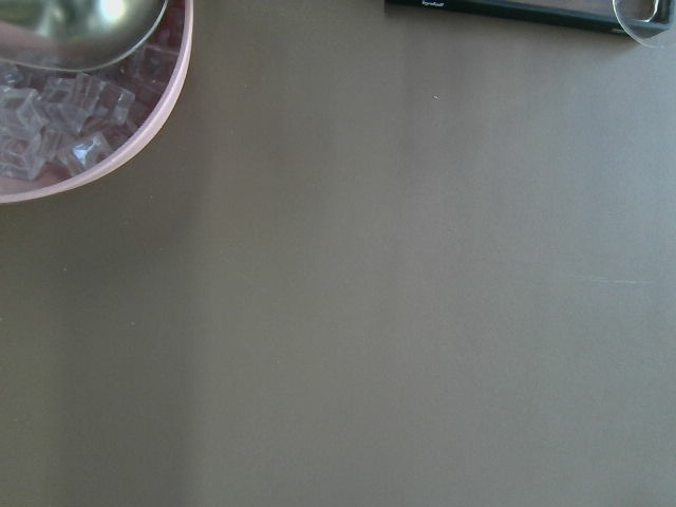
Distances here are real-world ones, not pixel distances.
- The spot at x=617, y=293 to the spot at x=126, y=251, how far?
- 14.4 inches
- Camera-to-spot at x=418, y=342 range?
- 14.2 inches
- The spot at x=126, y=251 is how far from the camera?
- 13.3 inches
